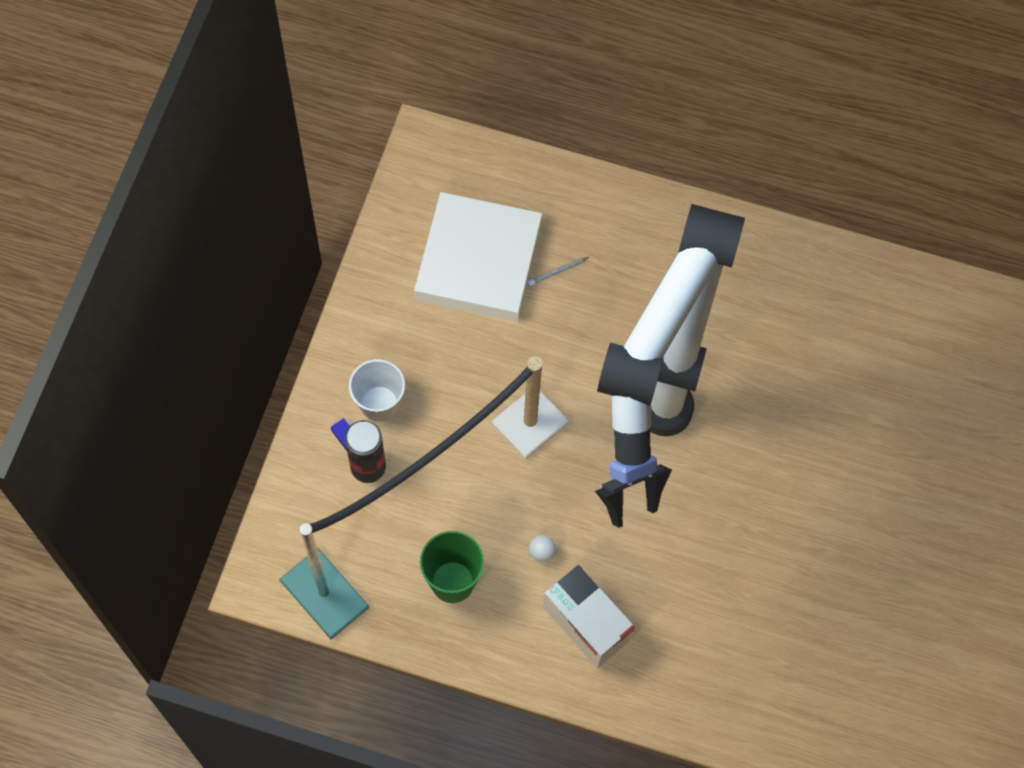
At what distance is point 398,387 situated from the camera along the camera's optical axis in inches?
109.14

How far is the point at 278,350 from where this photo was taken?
3568 mm

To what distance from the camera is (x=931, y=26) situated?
3.953m

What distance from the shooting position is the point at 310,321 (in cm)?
367.8

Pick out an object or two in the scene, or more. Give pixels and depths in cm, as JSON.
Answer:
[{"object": "pencil", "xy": [556, 271], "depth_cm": 288.3}, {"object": "cup", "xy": [377, 389], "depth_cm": 281.0}]

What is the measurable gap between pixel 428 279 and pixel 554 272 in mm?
198

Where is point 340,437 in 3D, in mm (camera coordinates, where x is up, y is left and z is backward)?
(-79, 255, -2766)

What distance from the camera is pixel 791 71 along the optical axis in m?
3.907

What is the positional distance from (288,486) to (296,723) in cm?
78.7

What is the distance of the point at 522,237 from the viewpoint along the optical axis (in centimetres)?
287.0

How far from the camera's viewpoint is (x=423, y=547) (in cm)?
261.3

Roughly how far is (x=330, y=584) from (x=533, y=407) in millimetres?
389

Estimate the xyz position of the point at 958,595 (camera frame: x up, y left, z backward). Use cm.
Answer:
(-30.8, -65.0, -271.3)

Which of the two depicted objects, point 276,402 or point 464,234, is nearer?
point 464,234

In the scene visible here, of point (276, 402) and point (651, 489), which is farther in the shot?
point (276, 402)

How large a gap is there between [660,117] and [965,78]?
0.651 metres

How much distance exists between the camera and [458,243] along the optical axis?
286.5cm

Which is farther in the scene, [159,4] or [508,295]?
[159,4]
